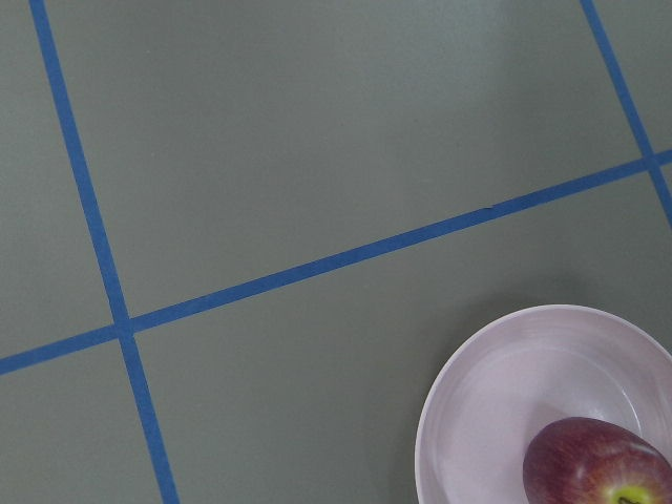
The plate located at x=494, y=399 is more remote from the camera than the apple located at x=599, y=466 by 6.7 centimeters.
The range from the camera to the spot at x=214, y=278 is 34.5 centimeters.
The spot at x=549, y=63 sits 38.2 centimeters from the camera.
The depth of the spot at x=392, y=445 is 33.8 centimeters.
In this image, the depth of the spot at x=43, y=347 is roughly 33.2 centimeters.
